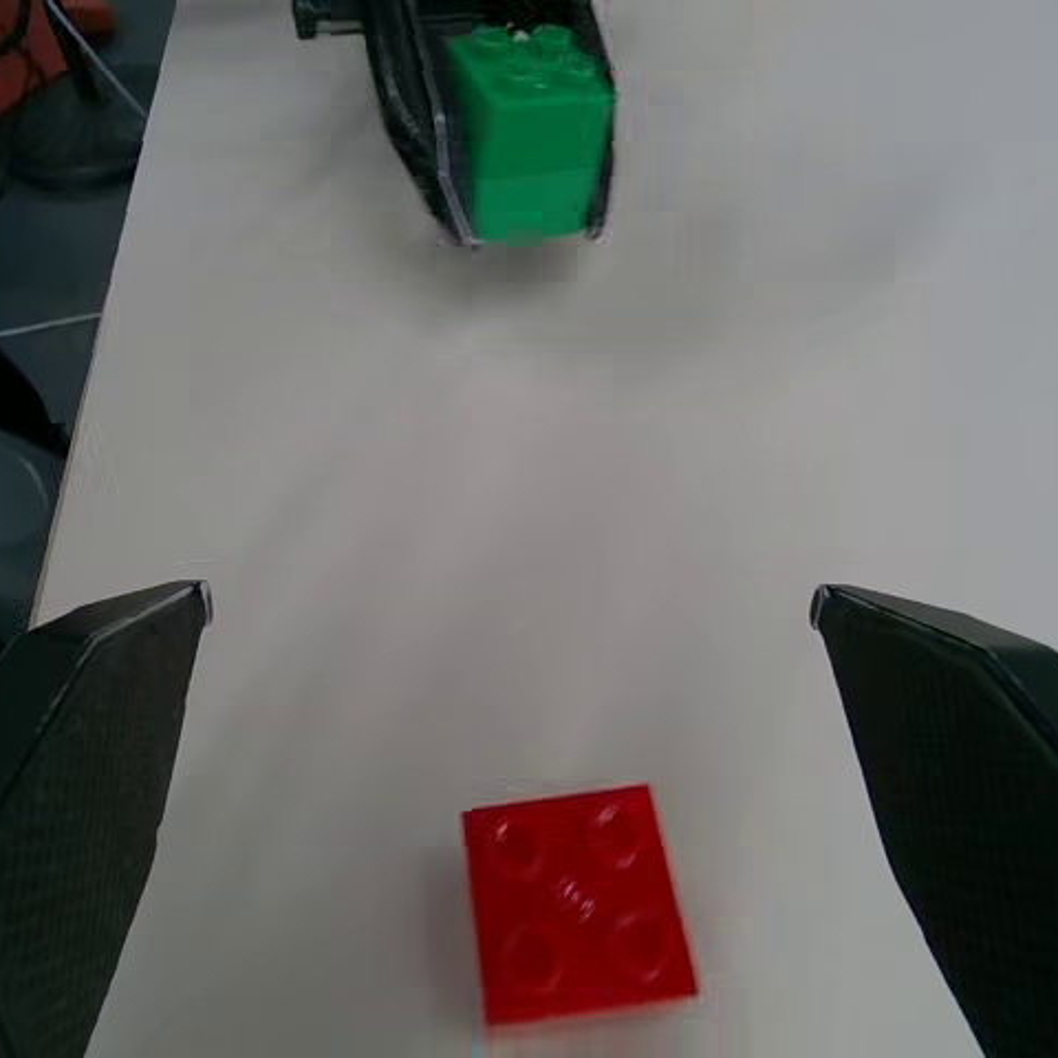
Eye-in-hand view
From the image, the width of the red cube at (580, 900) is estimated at 0.03 m.
